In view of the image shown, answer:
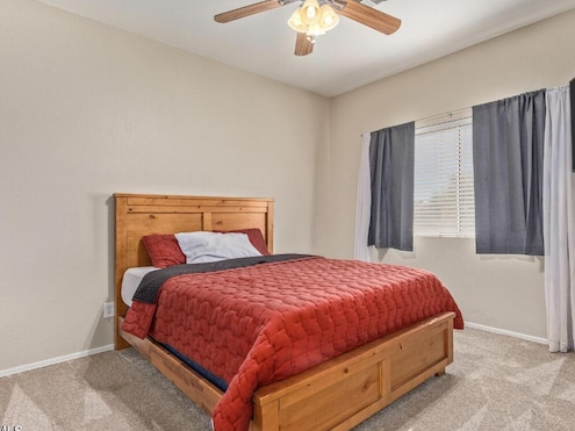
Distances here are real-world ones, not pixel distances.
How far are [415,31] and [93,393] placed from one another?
352 cm

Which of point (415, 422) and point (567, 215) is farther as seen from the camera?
point (567, 215)

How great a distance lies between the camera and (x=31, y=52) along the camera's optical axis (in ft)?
8.86

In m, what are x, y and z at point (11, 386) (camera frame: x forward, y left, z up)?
(2.42, 1.72, -1.06)

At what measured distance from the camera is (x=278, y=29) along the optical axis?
3038mm

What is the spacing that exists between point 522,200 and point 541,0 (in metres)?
1.50

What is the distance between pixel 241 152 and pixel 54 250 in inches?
74.1

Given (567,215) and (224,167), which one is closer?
(567,215)

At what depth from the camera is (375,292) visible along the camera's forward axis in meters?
1.98

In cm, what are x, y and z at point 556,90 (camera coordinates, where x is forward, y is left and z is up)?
(266, -210, 98)

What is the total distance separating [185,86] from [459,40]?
8.35ft

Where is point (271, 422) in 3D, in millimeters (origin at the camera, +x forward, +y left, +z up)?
(1439, 59, -803)

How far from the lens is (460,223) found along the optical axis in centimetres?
339

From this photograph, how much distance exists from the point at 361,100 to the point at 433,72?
0.97 m

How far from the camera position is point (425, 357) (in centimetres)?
218

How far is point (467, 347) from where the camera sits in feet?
9.12

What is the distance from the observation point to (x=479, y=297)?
10.6ft

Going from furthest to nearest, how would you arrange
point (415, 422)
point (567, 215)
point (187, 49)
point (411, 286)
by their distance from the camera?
point (187, 49) → point (567, 215) → point (411, 286) → point (415, 422)

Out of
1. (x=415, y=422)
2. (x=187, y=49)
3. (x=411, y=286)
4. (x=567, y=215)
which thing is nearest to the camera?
(x=415, y=422)

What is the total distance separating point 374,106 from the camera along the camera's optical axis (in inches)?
164

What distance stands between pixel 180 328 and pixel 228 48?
101 inches

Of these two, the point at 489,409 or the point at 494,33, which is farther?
the point at 494,33

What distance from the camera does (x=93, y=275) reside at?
117 inches
